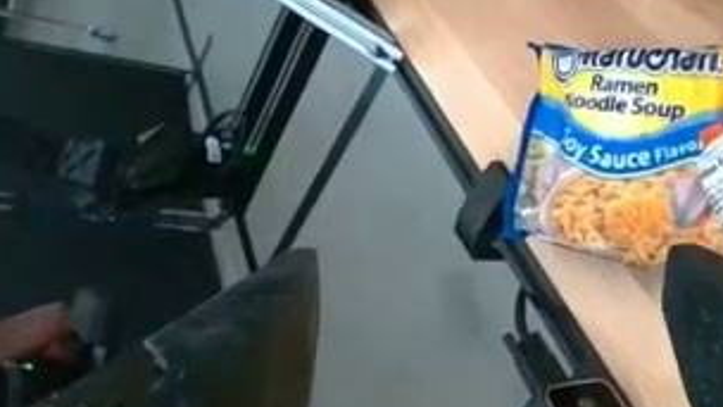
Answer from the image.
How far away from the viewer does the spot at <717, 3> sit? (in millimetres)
approx. 346 mm
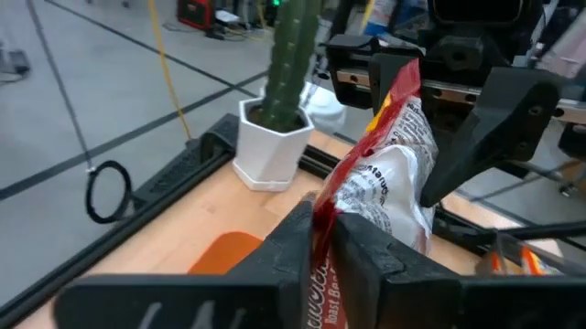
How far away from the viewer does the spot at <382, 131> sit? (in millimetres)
approx. 118 mm
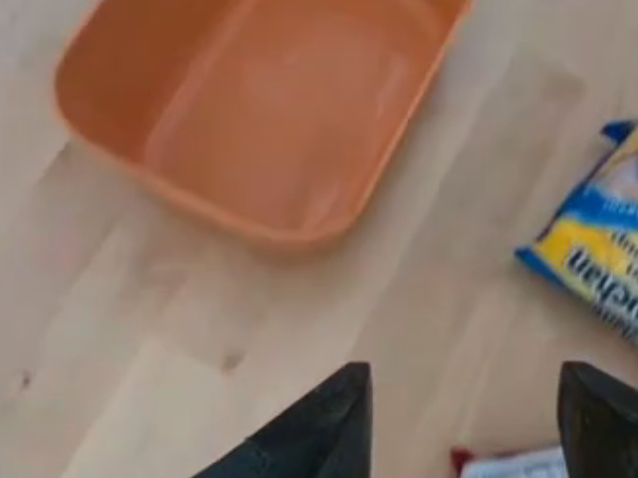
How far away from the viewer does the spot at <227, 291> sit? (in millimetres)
approx. 337 mm
